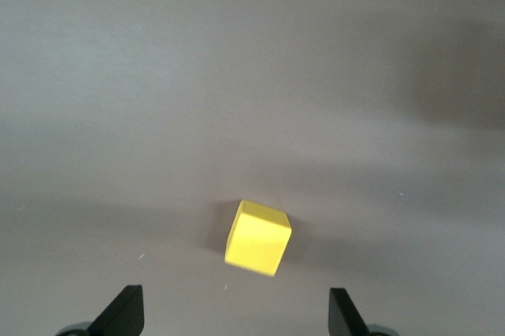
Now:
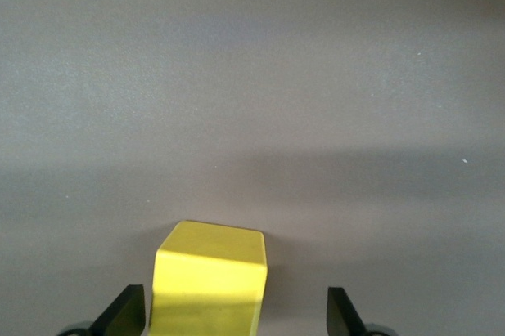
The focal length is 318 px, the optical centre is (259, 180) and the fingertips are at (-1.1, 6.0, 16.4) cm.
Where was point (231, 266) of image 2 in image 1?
[274, 226]
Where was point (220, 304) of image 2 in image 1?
[265, 244]
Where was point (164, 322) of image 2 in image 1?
[235, 248]
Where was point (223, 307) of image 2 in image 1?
[266, 246]
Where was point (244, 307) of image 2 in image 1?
[276, 248]
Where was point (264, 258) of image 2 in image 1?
[289, 225]
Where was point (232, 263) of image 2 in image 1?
[275, 225]
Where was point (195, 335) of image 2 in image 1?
[250, 257]
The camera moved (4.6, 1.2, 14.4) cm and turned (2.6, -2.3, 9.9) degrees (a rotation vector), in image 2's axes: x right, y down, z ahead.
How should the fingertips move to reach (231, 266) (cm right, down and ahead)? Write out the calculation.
In image 1: (274, 226)
Lens distortion: small
Without the rotation = (274, 226) rotated by (-2.6, 2.3, -9.9) degrees = (296, 237)
Disparity in x = 296 - 231 = 65 px
Pixels from centre = 296 - 259 = 37 px
Depth = (focal length * move right - pixels from centre * move ahead) / disparity = (318 * 4.6 - 37 * 14.4) / 65 = (1462.8 - 532.8) / 65 = 930 / 65 = 14.3 cm
Right of the camera = (x - centre x) * depth / focal length = (231 - 259) * 14.3 / 318 = -1.3 cm
Down from the camera = (y - centre y) * depth / focal length = (266 - 180) * 14.3 / 318 = 3.9 cm
Offset = (right, down, depth) - fingertips = (-1.3, 3.9, 14.3) - (-1.1, 6.0, 16.4) = (-0.2, -2.1, -2.1) cm
Would closing now pinch that exact spot? no
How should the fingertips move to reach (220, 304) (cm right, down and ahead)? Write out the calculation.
In image 1: (265, 244)
Lens distortion: small
Without the rotation = (265, 244) rotated by (-2.6, 2.3, -9.9) degrees = (290, 256)
Disparity in x = 290 - 220 = 70 px
Pixels from centre = 290 - 259 = 31 px
Depth = (focal length * move right - pixels from centre * move ahead) / disparity = (318 * 4.6 - 31 * 14.4) / 70 = (1462.8 - 446.4) / 70 = 1016.4 / 70 = 14.5 cm
Right of the camera = (x - centre x) * depth / focal length = (220 - 259) * 14.5 / 318 = -1.8 cm
Down from the camera = (y - centre y) * depth / focal length = (304 - 180) * 14.5 / 318 = 5.7 cm
Offset = (right, down, depth) - fingertips = (-1.8, 5.7, 14.5) - (-1.1, 6.0, 16.4) = (-0.7, -0.3, -1.9) cm
Would closing now pinch that exact spot? yes
